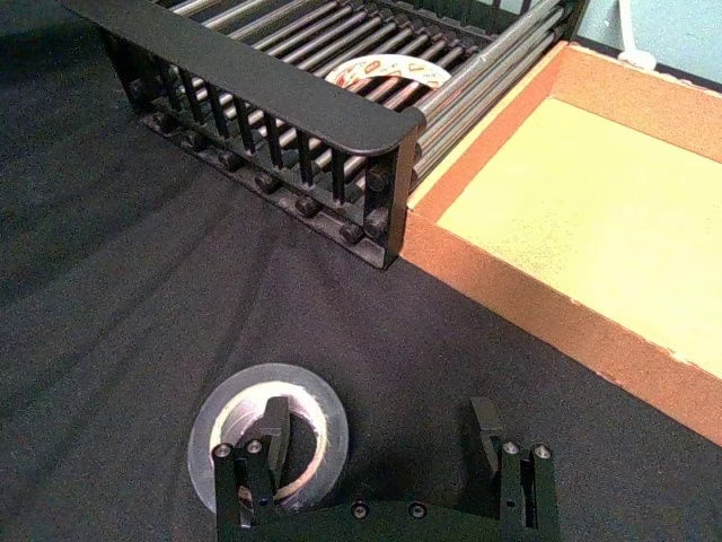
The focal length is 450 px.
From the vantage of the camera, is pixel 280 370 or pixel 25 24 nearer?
pixel 280 370

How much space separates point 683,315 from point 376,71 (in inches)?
9.64

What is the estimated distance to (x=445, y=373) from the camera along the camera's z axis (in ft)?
0.667

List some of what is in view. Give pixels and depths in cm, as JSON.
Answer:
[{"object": "silver tape", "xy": [207, 434], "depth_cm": 16.8}, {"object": "brown box", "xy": [632, 215], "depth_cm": 26.0}]

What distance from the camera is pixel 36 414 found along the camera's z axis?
0.190 metres

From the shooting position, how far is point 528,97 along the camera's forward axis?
0.290 metres

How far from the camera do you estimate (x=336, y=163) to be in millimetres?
213

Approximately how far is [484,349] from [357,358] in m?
0.061

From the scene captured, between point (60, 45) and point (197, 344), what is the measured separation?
0.330 meters

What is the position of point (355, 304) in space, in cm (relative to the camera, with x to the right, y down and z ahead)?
(-0.4, 1.3, 22.4)

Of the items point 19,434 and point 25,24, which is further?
point 25,24

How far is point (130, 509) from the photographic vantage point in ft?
0.555

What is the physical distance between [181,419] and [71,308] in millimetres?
88

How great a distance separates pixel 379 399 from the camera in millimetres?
196

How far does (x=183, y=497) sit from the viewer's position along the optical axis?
0.564ft

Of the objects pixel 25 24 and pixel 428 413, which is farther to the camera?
pixel 25 24

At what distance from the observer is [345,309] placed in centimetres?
22.2

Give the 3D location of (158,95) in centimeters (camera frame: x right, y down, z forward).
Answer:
(-13.7, -12.1, 29.4)
